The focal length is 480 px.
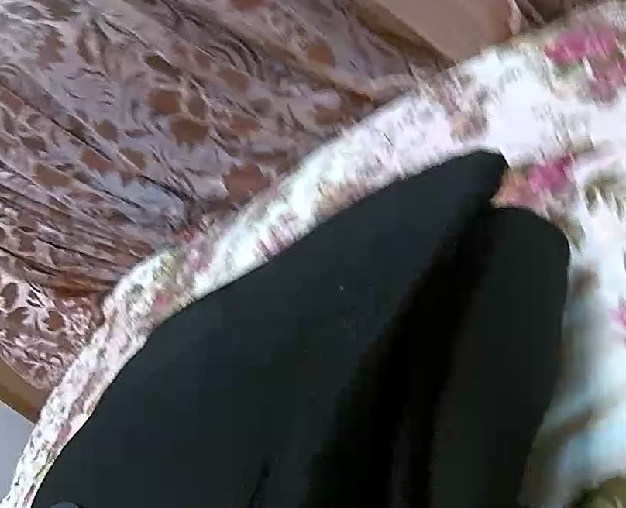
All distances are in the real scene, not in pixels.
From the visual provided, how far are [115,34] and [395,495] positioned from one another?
0.60m

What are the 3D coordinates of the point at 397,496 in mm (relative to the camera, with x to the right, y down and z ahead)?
(19, 55, 96)

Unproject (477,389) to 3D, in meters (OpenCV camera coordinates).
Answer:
(0.041, 0.033, 0.111)

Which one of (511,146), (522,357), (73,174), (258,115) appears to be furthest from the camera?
(73,174)

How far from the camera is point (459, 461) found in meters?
0.10

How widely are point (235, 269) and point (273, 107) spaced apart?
22.7cm

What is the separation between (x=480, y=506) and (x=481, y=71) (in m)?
0.40

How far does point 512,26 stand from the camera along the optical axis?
40.1cm

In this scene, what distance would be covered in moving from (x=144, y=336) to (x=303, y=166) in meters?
0.31

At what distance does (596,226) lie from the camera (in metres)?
0.18

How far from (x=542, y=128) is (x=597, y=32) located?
141mm

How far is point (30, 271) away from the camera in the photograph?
849 mm

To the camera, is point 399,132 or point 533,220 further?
point 399,132

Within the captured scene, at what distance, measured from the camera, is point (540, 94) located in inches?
11.92

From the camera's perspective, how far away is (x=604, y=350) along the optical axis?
13.8cm

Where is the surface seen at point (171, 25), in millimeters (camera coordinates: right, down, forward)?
(-171, -278, 505)

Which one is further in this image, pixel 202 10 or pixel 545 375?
pixel 202 10

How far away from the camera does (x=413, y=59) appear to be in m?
0.53

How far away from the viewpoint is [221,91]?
57.2 cm

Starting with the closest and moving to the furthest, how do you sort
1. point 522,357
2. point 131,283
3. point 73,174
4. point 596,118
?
point 522,357
point 596,118
point 73,174
point 131,283

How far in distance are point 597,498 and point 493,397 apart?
0.149 feet

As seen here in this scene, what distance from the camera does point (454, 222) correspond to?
150 millimetres

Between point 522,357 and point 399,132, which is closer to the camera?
point 522,357
